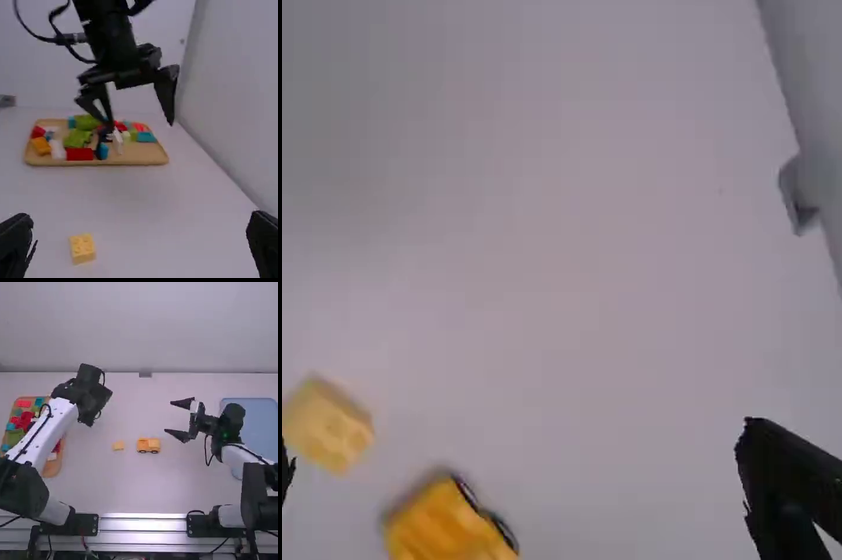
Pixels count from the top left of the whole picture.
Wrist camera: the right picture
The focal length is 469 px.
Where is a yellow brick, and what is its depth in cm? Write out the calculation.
Position in the image: (326, 427)
Endpoints: (287, 395), (361, 456)
Span in pixels = √((361 - 287)² + (456 - 395)²) = 96 px
Real span ≈ 5.4 cm
Distance = focal length × real span / span in pixels = 469 × 5.4 / 96 = 26.4 cm
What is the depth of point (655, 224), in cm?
33.5
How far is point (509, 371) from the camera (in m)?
0.314
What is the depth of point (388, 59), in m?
0.240
